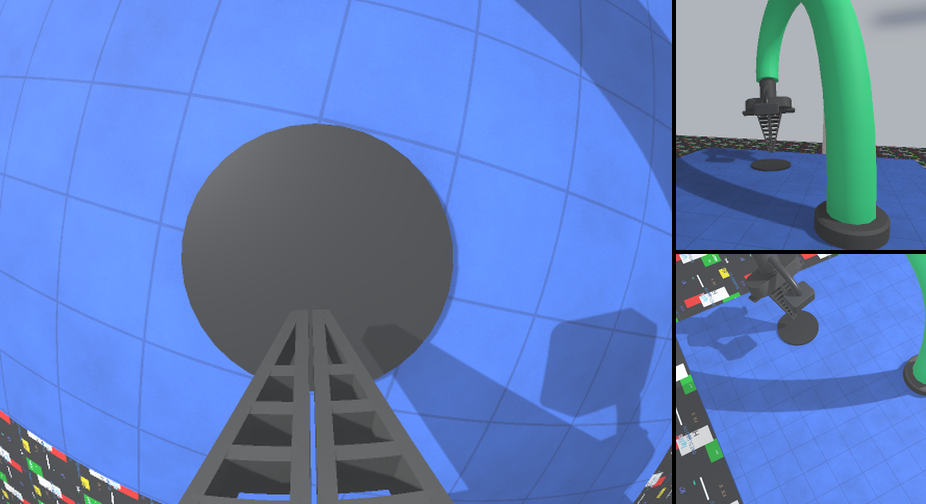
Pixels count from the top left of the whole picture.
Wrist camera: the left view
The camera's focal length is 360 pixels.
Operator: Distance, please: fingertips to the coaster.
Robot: Roughly 30 millimeters.
